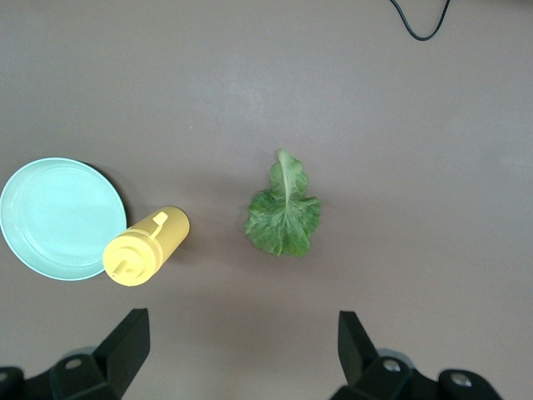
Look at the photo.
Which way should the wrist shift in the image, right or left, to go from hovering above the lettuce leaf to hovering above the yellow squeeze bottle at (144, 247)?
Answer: left
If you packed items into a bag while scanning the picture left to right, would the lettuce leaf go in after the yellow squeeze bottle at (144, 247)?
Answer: yes
